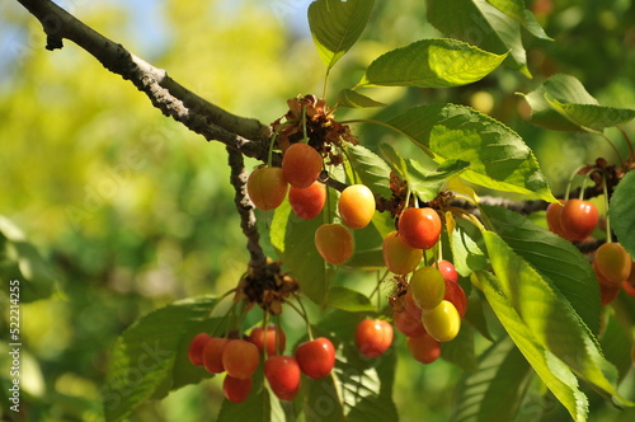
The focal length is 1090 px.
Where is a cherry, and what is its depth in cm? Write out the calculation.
Pixel: (282, 376)
Opposite edges: (276, 356), (291, 399)
Size in the image = √((291 − 276)² + (399 − 356)²) = 46 px
Real size ≈ 2.2 cm
Distance from the camera = focal length × real size ÷ size in the image = 1090 × 2.2 ÷ 46 = 52.1 cm
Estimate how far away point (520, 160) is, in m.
0.449
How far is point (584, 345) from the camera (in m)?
0.396
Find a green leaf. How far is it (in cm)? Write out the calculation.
Pixel: (550, 317)
Opposite edges: (483, 233), (620, 399)
Size in the image = √((620 − 483)² + (399 − 233)²) = 215 px
Real size ≈ 8.0 cm
Distance from the camera = focal length × real size ÷ size in the image = 1090 × 8.0 ÷ 215 = 40.6 cm
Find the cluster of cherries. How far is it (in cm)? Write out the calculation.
Pixel: (250, 360)
Opposite edges: (188, 357), (334, 364)
Size in the image = √((334 − 188)² + (364 − 357)²) = 146 px
Real size ≈ 7.1 cm
Distance from the camera = focal length × real size ÷ size in the image = 1090 × 7.1 ÷ 146 = 53.0 cm
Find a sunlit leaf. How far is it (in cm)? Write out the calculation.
Pixel: (475, 148)
Opposite edges: (407, 111), (554, 198)
Size in the image = √((554 − 407)² + (198 − 111)²) = 171 px
Real size ≈ 7.2 cm
Distance from the camera = focal length × real size ÷ size in the image = 1090 × 7.2 ÷ 171 = 45.9 cm
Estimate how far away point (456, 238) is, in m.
0.467
